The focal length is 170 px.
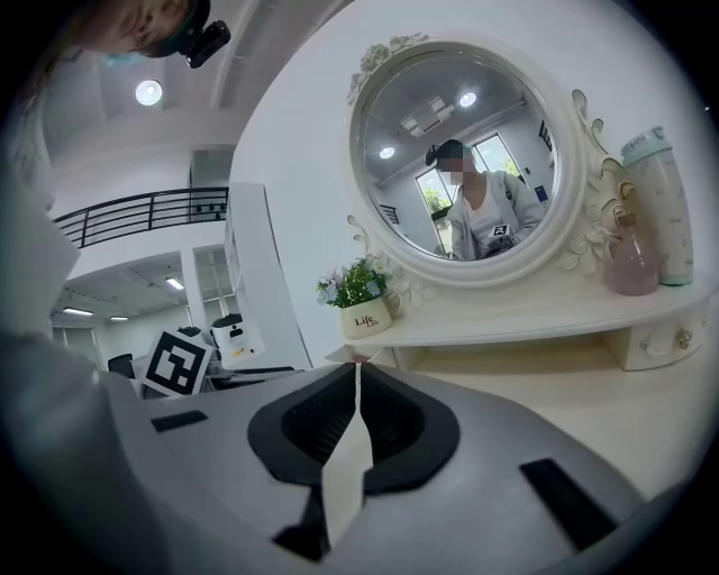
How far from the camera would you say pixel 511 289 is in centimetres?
24.3

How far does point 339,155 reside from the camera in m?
0.435

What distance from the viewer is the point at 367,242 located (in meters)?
0.452

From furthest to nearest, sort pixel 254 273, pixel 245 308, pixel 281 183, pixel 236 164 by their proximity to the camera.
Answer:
pixel 236 164 → pixel 245 308 → pixel 254 273 → pixel 281 183

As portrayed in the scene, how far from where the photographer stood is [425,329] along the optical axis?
0.328m

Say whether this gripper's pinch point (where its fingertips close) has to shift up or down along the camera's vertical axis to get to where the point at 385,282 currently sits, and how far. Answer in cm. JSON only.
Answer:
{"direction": "up", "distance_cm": 5.4}

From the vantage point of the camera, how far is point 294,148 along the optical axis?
0.654 meters

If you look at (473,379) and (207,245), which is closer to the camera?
(473,379)

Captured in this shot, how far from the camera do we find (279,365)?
0.908 m

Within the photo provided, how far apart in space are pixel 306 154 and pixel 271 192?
1.687 ft

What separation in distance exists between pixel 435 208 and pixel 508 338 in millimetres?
283

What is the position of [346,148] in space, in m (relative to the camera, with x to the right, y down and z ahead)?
(-0.039, -0.386, 0.413)

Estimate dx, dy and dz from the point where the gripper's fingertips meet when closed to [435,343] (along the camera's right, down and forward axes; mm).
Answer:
(129, 45, 146)

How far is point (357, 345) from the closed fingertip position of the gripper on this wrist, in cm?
26.0

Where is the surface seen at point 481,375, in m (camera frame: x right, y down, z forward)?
(0.208, 0.160, 0.233)

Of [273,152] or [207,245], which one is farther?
[207,245]

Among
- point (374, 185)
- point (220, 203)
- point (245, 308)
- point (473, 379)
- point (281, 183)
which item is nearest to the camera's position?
point (473, 379)

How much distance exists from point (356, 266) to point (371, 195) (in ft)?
0.658

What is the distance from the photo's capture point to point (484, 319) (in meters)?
0.274

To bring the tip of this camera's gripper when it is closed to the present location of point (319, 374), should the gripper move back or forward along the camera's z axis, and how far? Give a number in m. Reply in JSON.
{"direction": "back", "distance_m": 0.020}

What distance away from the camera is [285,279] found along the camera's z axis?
1.014 metres

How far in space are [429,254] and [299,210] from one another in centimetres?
62.2

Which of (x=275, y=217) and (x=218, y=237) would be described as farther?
(x=218, y=237)

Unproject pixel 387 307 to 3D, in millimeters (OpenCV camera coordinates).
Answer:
(65, 59, 405)

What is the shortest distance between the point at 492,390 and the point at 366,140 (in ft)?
2.061

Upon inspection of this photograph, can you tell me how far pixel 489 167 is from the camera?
0.235m

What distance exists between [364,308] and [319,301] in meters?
0.103
